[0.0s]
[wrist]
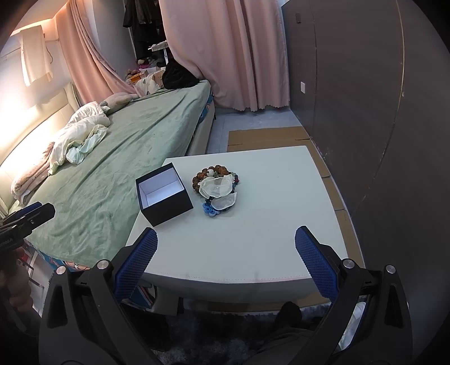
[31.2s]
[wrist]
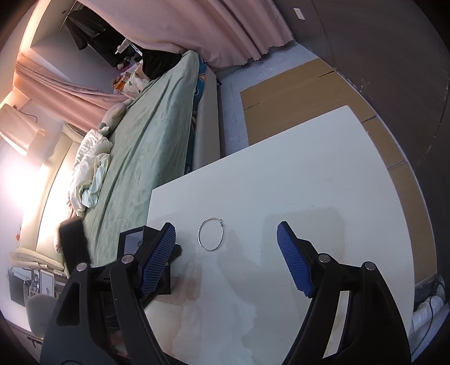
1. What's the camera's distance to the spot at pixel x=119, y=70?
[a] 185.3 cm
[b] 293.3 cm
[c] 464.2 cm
[a] 185.3 cm
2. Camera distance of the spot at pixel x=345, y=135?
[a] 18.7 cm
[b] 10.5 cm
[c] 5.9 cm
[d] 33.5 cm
[a] 18.7 cm
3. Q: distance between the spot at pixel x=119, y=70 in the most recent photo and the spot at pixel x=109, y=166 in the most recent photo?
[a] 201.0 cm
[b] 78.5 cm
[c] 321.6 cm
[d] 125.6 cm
[a] 201.0 cm
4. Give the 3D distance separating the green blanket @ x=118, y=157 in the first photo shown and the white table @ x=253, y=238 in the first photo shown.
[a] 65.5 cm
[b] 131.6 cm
[a] 65.5 cm
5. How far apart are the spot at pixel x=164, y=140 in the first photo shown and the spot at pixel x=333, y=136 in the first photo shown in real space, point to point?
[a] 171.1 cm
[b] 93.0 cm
[b] 93.0 cm
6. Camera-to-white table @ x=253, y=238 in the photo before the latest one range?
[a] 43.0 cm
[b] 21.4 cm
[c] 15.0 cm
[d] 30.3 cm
[d] 30.3 cm
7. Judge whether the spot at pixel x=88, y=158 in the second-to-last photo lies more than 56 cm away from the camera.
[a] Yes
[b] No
[a] Yes
